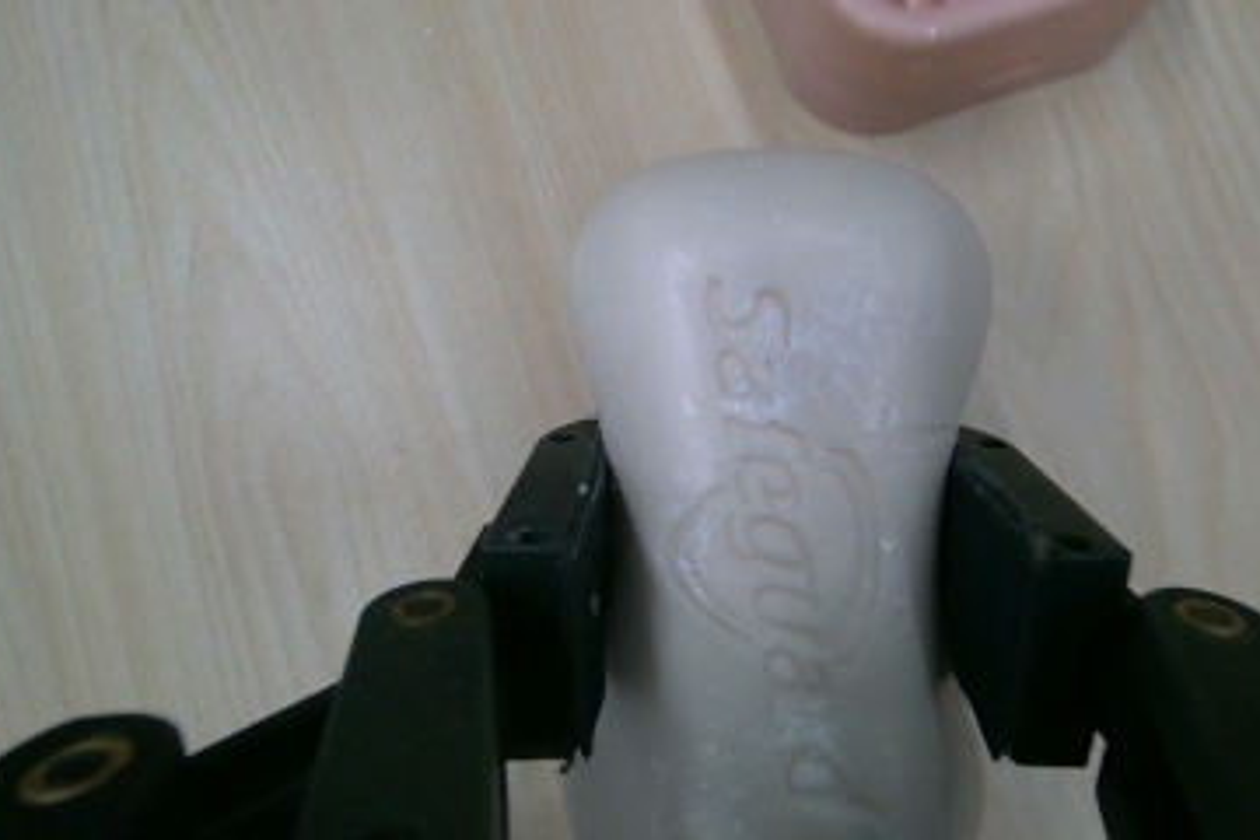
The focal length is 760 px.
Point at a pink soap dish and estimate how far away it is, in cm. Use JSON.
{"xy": [890, 61], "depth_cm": 14.7}
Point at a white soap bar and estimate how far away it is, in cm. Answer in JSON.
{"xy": [782, 292], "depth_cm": 7.0}
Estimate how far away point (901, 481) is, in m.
0.071
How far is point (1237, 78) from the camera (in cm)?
17.8
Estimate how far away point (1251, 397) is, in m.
0.171
